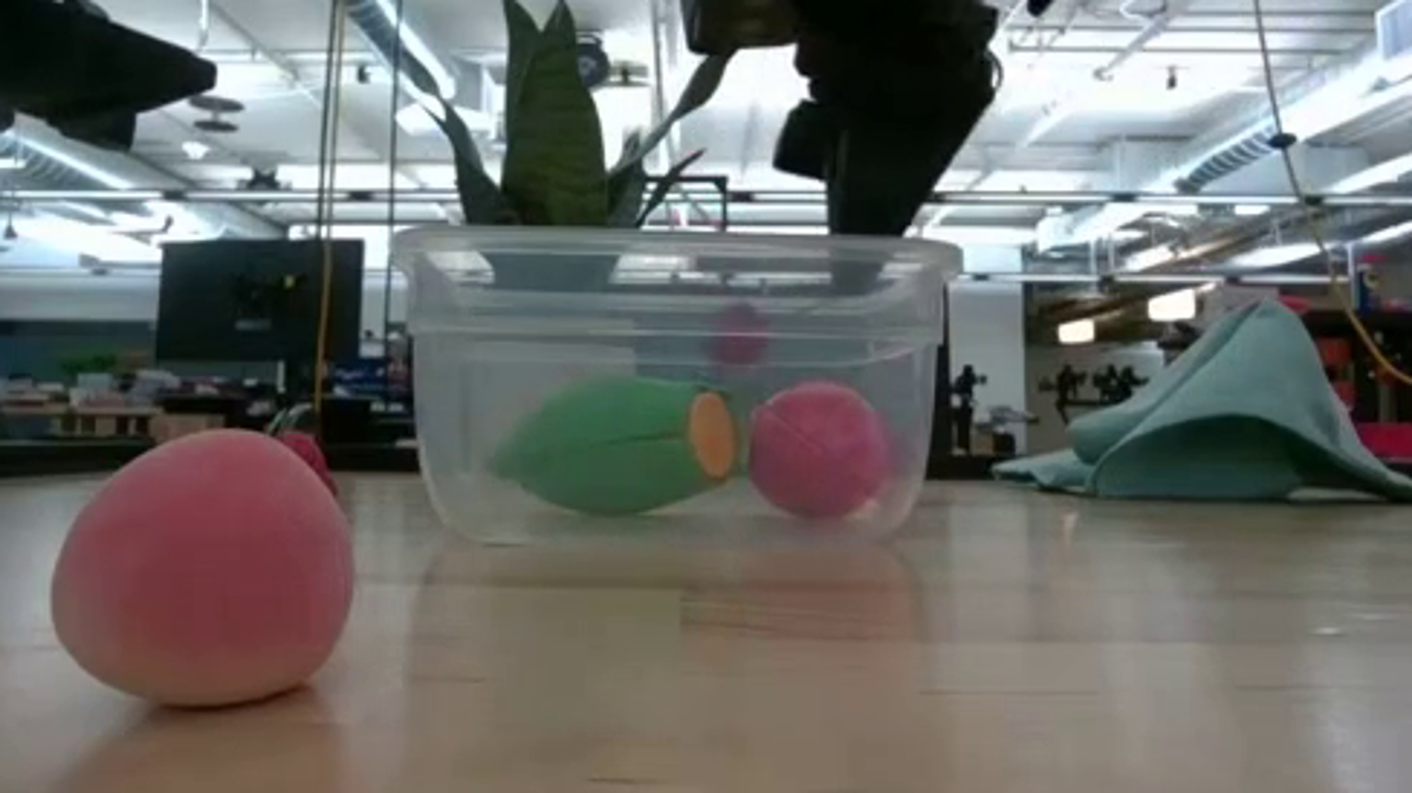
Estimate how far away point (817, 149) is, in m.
0.355
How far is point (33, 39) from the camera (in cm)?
36.4
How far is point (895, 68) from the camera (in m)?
0.305
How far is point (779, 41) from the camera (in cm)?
36.6
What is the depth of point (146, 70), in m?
0.371
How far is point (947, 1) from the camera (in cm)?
29.0
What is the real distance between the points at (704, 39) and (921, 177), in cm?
10.1
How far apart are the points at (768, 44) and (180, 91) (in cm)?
24.4
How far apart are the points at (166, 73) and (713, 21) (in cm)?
21.7
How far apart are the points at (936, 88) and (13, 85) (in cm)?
34.0
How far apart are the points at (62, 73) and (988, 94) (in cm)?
34.3
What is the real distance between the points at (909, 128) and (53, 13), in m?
0.324
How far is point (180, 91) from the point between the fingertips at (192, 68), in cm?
1.4
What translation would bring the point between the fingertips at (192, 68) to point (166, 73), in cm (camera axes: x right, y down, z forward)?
-0.4, 0.6, -1.3
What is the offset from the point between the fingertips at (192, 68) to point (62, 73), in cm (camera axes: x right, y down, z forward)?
-3.8, 0.9, -2.3
